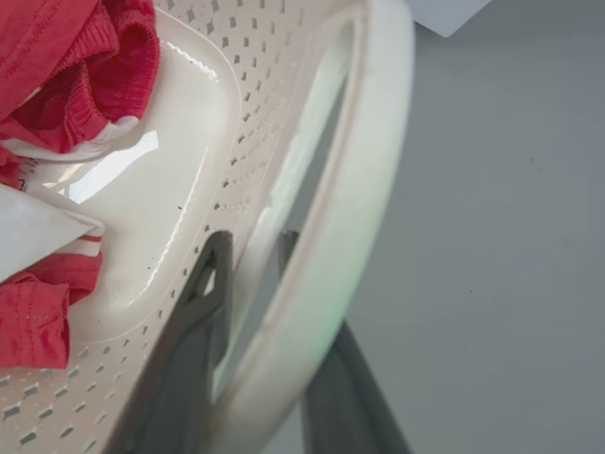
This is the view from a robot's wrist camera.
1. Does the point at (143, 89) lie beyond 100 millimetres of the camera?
Yes.
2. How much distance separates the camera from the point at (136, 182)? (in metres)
0.240 metres.
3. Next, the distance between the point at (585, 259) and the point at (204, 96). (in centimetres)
47.0 centimetres.
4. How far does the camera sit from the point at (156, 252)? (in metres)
0.241 metres.
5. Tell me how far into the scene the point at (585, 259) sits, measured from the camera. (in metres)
0.504 metres.
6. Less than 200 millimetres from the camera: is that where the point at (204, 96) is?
No.
